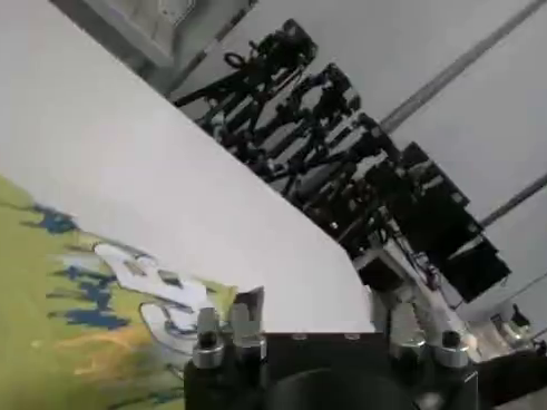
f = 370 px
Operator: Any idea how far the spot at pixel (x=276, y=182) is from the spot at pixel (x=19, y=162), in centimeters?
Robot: about 137.8 cm
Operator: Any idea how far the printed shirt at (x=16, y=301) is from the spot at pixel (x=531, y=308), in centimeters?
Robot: about 350.6 cm
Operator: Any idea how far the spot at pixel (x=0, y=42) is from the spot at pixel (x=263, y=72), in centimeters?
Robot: about 89.1 cm
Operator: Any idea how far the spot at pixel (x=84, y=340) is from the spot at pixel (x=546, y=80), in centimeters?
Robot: about 250.7 cm
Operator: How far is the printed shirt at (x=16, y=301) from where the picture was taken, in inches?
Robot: about 7.9 in
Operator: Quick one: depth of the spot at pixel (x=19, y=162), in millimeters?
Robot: about 271 mm
